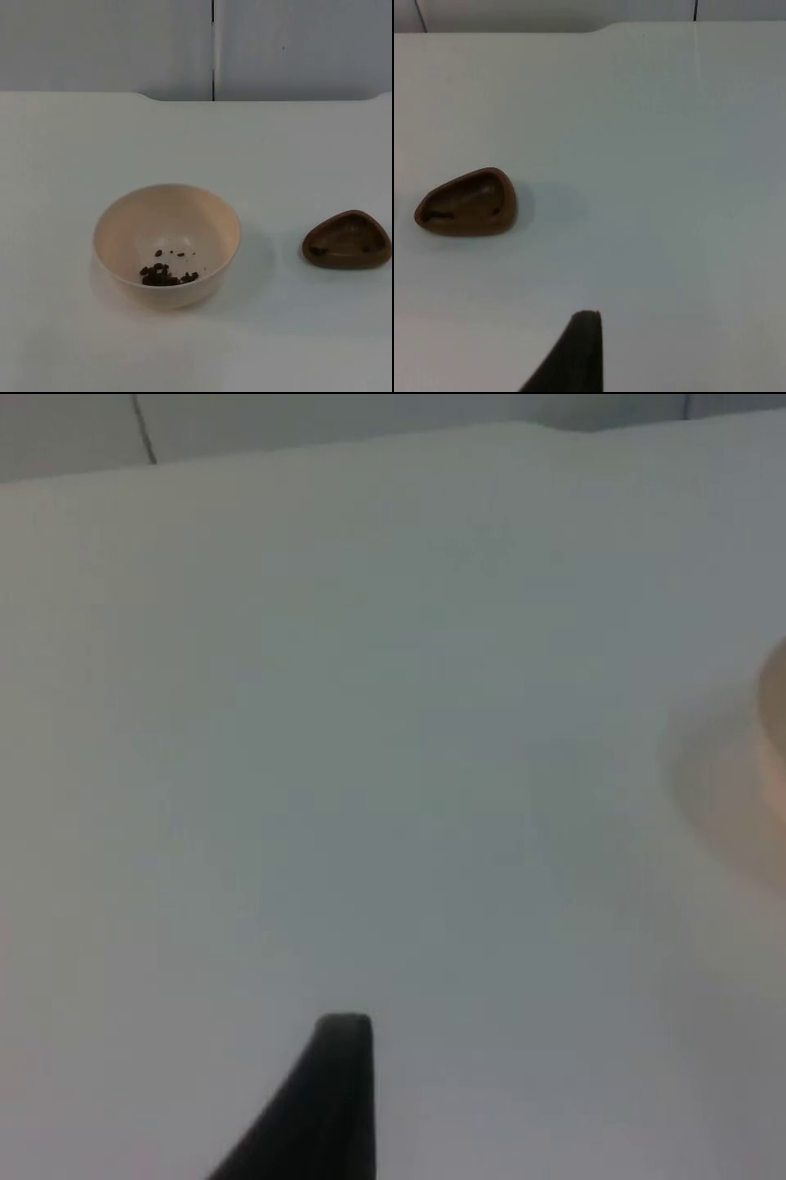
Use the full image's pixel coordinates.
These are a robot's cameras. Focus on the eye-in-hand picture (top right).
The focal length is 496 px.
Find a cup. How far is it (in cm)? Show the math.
Pixel: (466, 204)
Edge pixels: (414, 220), (515, 195)
Apparent size = √((515 - 414)² + (220 - 195)²) = 104 px
Physical size ≈ 9.6 cm
Distance from the camera = focal length · physical size / apparent size = 496 · 9.6 / 104 = 45.8 cm
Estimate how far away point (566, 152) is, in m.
0.553
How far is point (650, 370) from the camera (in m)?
0.391
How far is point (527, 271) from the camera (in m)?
0.453
